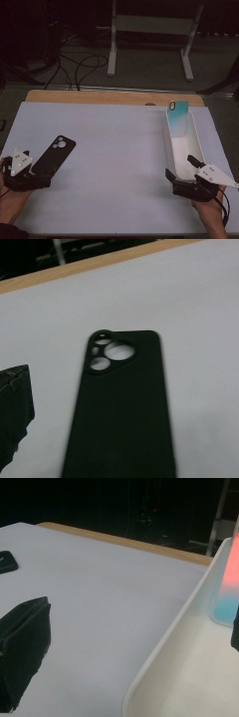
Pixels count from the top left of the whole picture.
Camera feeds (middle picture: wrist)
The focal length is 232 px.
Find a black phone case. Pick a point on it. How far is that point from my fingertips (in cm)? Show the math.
Where the fingertips would meet: pixel (143, 382), depth ~ 11.4 cm
Black phone case: pixel (121, 409), depth ~ 18.4 cm
Forward = object depth - fingertip depth = 18.4 - 11.4 = 7.0 cm
Right of the fingertips ~ -1.2 cm
Down from the fingertips ~ 2.7 cm
Straight-line distance = sqrt(forward**2 + right**2 + down**2) = sqrt(7.0**2 + (-1.2)**2 + 2.7**2) = 7.6 cm
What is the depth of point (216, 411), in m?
0.188
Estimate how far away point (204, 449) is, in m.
0.167
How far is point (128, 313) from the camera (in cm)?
29.0
